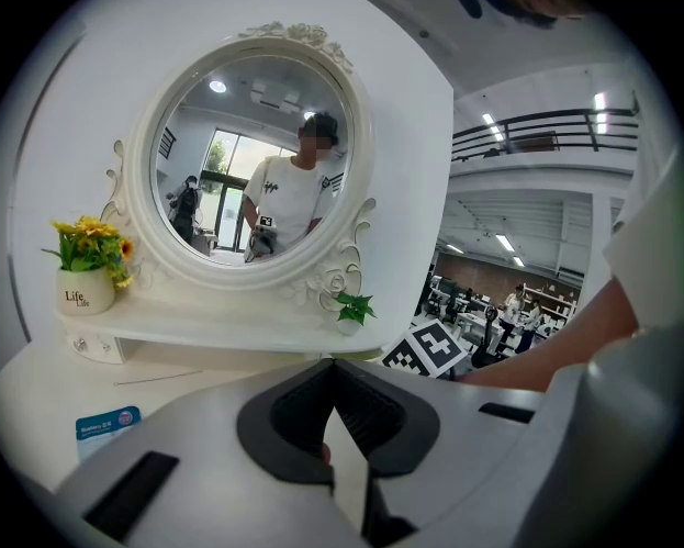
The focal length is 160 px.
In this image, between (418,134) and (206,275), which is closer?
(206,275)

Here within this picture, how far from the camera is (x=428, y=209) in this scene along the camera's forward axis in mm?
543

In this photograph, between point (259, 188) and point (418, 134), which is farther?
point (418, 134)

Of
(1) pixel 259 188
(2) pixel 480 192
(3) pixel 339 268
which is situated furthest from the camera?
(2) pixel 480 192

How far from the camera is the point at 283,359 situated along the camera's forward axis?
319 mm

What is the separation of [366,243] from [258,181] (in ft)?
0.986

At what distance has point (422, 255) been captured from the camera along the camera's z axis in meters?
0.582

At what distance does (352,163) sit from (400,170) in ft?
0.574

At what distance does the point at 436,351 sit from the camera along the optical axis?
6.51 inches

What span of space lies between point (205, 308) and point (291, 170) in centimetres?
35.7

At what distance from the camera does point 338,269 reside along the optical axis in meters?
0.397

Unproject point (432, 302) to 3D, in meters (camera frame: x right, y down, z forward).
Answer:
(2.556, 0.805, 4.339)

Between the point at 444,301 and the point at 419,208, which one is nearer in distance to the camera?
the point at 419,208

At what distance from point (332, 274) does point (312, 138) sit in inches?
13.04

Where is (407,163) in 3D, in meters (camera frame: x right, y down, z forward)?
(0.209, -0.350, 0.447)

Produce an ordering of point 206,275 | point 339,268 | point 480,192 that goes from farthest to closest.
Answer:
point 480,192 → point 339,268 → point 206,275

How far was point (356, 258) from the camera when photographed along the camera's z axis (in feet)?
1.378

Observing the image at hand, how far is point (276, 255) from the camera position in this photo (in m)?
0.339

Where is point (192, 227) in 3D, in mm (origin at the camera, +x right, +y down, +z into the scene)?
(-303, -95, 259)

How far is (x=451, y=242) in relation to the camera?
13.908 feet

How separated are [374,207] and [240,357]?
46.4 cm

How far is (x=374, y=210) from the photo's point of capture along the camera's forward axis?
1.409ft

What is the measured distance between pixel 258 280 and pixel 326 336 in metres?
0.182
